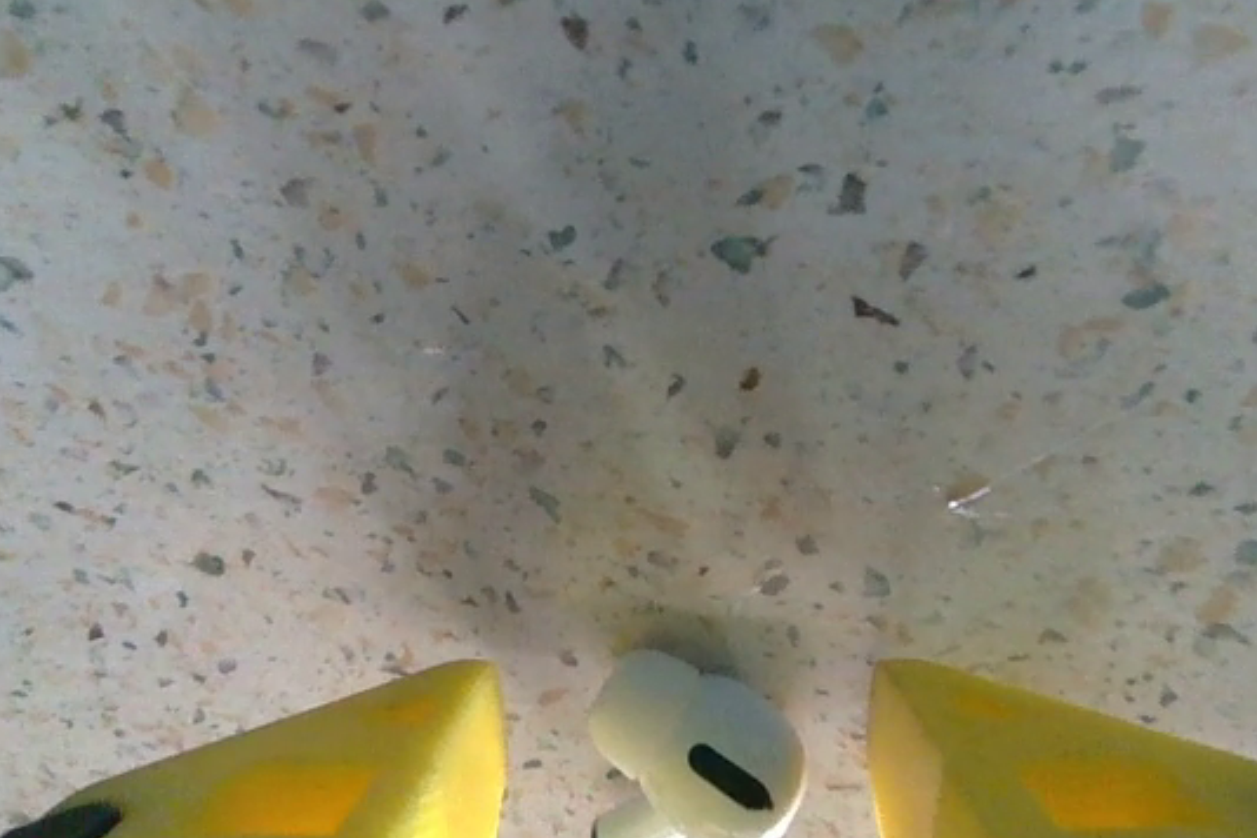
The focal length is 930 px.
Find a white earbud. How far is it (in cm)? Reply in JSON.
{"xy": [695, 759], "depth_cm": 8.9}
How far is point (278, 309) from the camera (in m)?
0.085
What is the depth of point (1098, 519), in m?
0.081
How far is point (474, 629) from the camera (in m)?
0.101
